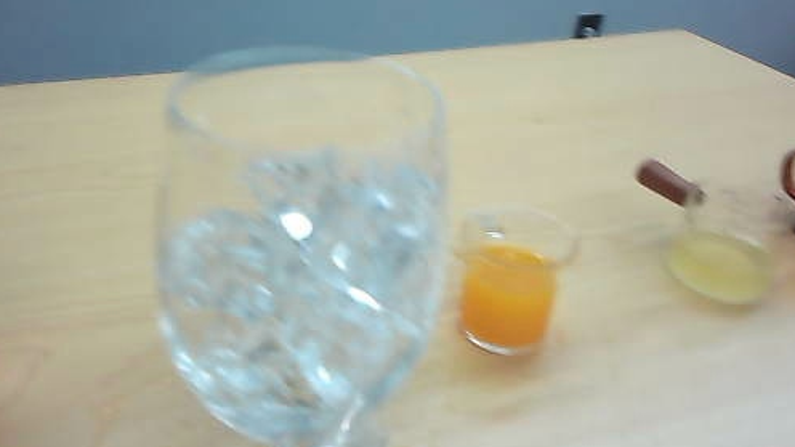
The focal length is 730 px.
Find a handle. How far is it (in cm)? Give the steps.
Position in the image: (656, 173)
Endpoints: (640, 167), (696, 201)
Apparent size = sqrt((696 - 640)^2 + (201 - 167)^2) = 66 px
Real size ≈ 4.4 cm
Distance from the camera = focal length * real size / apparent size = 730 * 4.4 / 66 = 48.7 cm
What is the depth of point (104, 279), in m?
0.43
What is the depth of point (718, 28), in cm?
256.9
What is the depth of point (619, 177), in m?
0.58
